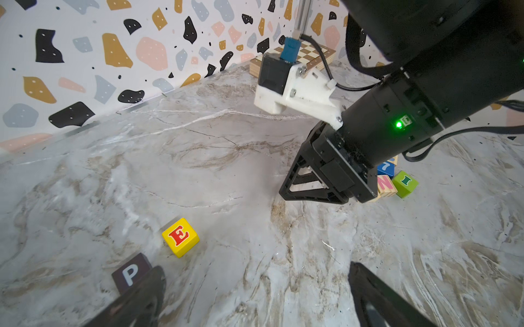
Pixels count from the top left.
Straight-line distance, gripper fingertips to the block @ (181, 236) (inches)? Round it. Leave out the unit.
6
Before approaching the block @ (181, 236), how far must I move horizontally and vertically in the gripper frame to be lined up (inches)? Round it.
3 to the left; 3 down
